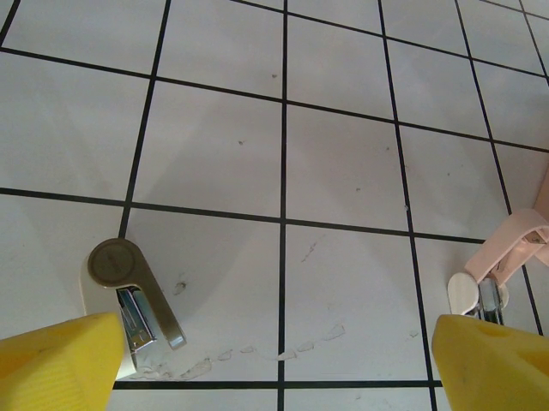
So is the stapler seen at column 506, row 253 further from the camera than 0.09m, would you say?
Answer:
Yes
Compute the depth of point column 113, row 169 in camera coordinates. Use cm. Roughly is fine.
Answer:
Its depth is about 21cm.
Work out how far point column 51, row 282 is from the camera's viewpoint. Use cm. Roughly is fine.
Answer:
Estimated at 18cm.
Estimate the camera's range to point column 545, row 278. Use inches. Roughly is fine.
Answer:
Around 11in.
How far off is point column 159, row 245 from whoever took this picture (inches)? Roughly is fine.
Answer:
Looks like 8in.
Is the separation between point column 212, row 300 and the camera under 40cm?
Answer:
Yes
